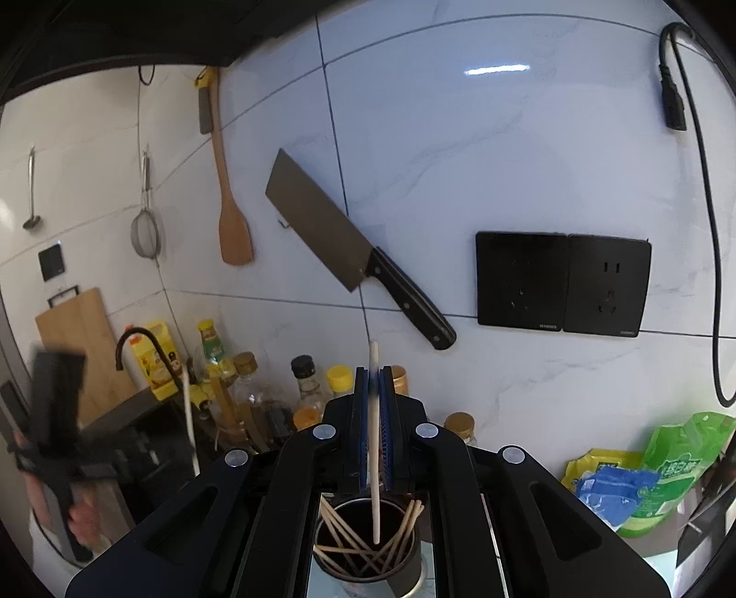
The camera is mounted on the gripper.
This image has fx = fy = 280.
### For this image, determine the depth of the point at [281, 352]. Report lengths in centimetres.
Roughly 47.8 centimetres

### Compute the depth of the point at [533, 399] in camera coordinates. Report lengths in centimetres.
Roughly 26.5 centimetres

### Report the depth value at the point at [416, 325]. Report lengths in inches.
Roughly 11.4 inches

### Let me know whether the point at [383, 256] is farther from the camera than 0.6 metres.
No

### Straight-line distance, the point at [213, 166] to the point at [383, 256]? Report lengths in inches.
Roughly 14.3 inches

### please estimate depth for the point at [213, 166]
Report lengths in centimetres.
Roughly 39.8 centimetres

